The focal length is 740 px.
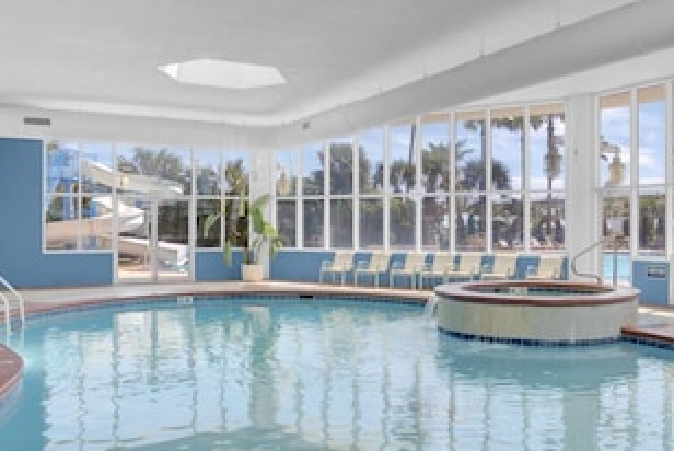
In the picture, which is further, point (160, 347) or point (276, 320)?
point (276, 320)

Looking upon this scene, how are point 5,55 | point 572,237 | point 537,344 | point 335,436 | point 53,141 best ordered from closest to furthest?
point 335,436
point 537,344
point 5,55
point 572,237
point 53,141

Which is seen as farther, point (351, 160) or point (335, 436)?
point (351, 160)

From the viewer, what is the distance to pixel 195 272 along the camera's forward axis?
709 inches

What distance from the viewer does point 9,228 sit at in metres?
16.0

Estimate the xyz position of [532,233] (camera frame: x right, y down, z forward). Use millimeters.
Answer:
(4062, 160, 14827)

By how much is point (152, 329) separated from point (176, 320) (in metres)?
1.01

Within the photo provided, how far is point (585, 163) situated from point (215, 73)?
6993 millimetres

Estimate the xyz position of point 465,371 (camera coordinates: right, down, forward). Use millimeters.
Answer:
(1363, 1532, 7653)

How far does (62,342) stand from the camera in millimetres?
9912

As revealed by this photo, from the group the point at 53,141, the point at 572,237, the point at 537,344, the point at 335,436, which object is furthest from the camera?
the point at 53,141

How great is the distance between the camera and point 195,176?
18.0m

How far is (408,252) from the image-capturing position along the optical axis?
16.0m

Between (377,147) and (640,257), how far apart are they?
6632 millimetres

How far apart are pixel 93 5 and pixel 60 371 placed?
409cm

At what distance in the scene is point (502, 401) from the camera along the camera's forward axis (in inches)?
246

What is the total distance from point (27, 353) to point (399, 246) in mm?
9364

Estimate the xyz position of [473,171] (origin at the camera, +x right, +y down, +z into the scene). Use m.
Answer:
(2.99, -1.16, 15.68)

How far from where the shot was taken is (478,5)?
8244 millimetres

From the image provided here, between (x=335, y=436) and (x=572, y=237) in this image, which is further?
(x=572, y=237)

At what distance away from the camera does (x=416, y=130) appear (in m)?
16.5

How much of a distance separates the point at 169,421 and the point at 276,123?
12280 mm

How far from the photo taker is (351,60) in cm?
1120
